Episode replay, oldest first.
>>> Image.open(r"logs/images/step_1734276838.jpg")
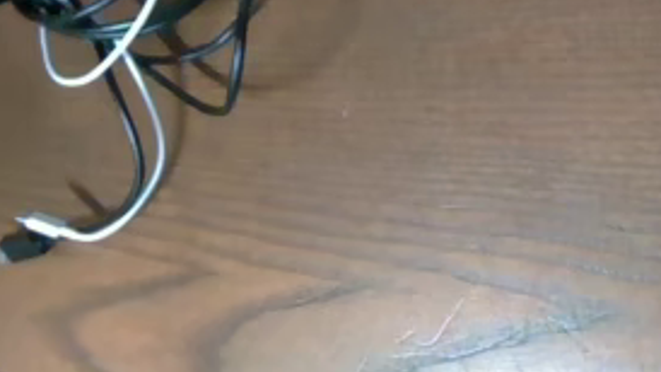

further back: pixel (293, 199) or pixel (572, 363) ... Pixel (293, 199).
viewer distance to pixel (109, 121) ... 43 centimetres.
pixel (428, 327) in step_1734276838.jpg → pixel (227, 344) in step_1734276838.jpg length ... 10 centimetres.
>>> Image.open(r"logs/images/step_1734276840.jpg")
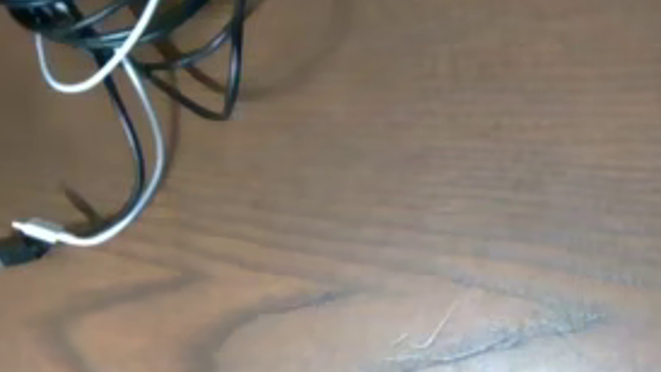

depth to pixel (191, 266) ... 40 centimetres.
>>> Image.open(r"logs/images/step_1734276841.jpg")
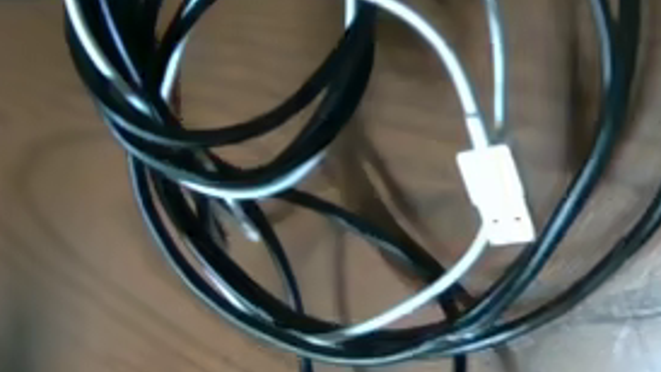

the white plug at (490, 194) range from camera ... 21 centimetres.
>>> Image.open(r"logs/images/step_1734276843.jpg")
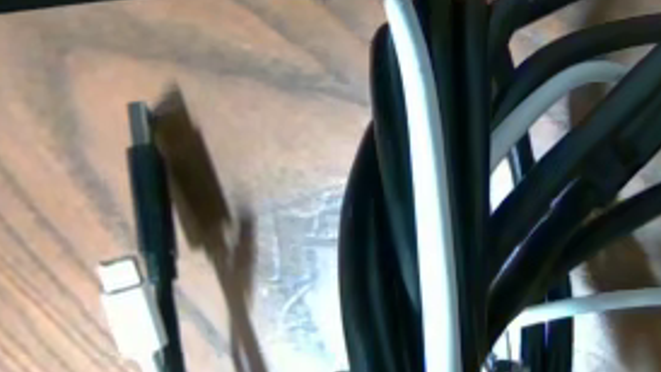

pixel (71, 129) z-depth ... 23 centimetres.
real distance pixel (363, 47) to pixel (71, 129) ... 9 centimetres.
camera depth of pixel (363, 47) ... 17 centimetres.
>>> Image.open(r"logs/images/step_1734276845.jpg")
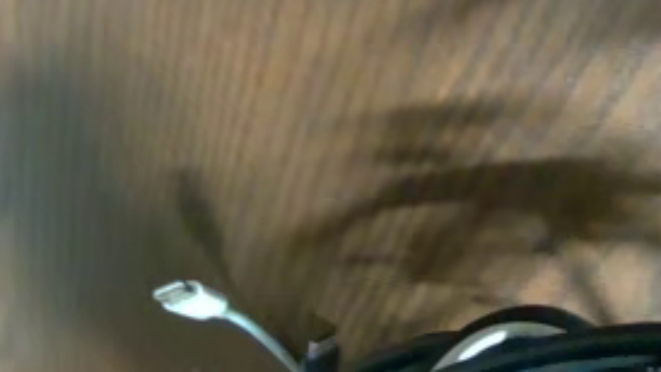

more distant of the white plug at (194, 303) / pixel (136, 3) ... The white plug at (194, 303).
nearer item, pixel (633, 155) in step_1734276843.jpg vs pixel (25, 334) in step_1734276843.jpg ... Pixel (633, 155) in step_1734276843.jpg.
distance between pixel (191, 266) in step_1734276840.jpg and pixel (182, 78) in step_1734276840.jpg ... 10 centimetres.
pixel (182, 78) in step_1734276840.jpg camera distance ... 41 centimetres.
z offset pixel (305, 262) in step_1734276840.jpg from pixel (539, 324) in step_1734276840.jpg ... 5 centimetres.
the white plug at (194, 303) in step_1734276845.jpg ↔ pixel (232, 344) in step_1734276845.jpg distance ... 2 centimetres.
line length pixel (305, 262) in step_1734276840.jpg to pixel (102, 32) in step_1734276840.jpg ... 16 centimetres.
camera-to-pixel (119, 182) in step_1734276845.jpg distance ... 23 centimetres.
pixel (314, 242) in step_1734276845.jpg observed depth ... 20 centimetres.
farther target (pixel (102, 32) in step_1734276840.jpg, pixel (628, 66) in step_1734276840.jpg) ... Pixel (102, 32) in step_1734276840.jpg.
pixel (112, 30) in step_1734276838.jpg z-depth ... 38 centimetres.
